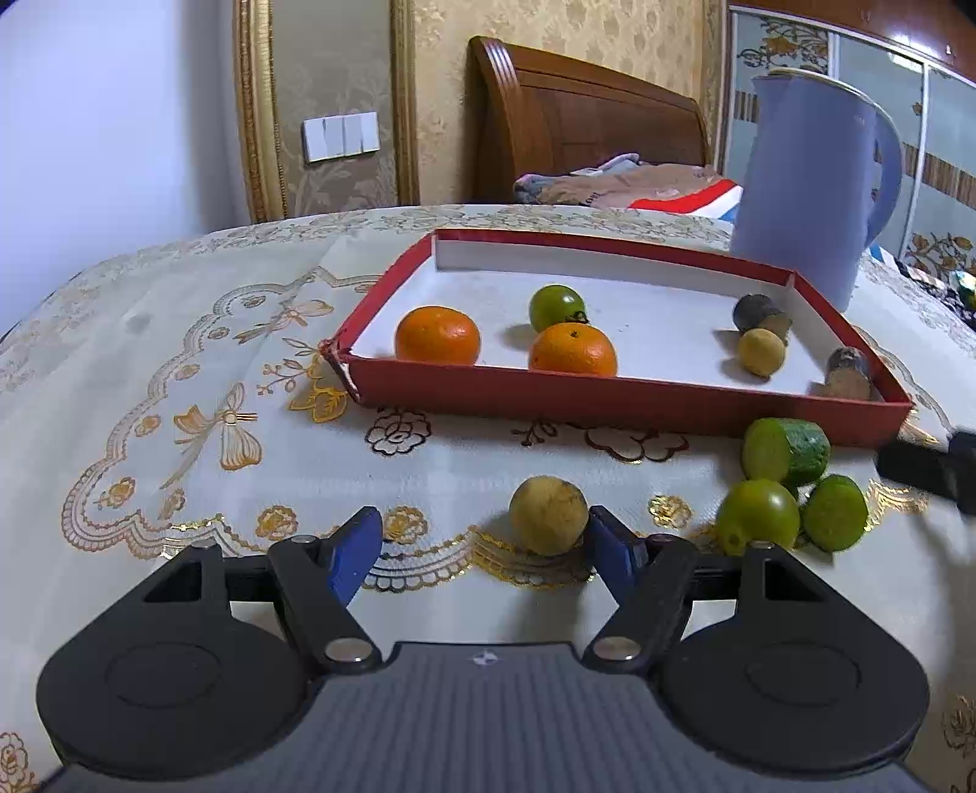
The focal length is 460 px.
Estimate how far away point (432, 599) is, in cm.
14.4
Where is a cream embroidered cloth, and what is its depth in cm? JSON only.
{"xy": [171, 405], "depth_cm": 22.4}
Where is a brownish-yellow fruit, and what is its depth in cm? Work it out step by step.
Pixel: (547, 510)
Edge pixels: (511, 501), (583, 530)
Size in the image = √((583 − 511)² + (530 − 501)²) = 78 px
Actual size ≈ 2.5 cm
Distance from the camera = focal length × actual size ÷ size in the image = 460 × 2.5 ÷ 78 = 14.7 cm
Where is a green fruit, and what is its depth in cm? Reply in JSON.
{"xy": [757, 507], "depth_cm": 13.9}
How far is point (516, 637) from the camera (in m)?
0.13
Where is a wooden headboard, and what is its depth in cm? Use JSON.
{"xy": [554, 114], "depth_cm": 113.4}
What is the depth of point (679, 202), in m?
1.12
